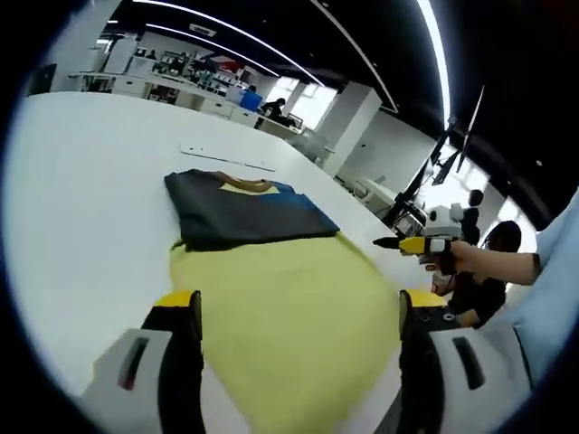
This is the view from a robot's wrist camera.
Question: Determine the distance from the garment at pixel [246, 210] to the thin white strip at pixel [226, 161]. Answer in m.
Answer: 0.209 metres.

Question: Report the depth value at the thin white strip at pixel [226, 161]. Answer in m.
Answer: 0.439 metres.

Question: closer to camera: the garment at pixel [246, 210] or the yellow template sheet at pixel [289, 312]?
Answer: The yellow template sheet.

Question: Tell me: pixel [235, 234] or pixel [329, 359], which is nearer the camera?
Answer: Pixel [329, 359].

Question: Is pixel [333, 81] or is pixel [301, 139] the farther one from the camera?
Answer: Pixel [333, 81].

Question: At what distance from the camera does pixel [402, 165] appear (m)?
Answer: 4.173 metres.

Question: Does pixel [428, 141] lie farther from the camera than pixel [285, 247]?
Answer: Yes.

